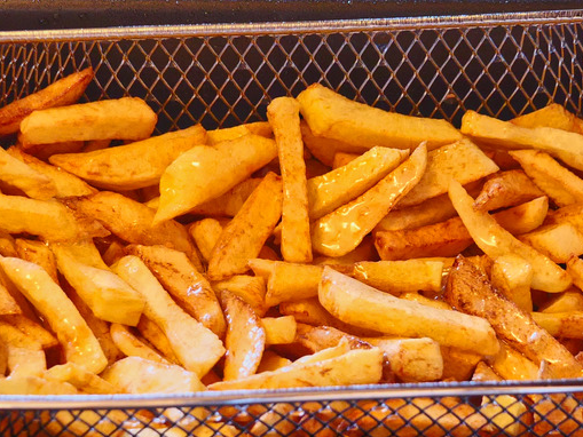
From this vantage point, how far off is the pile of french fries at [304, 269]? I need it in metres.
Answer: Around 0.402 m
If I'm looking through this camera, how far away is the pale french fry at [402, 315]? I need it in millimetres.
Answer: Around 383 mm
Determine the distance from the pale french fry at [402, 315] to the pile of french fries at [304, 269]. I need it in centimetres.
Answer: Around 3.3 cm
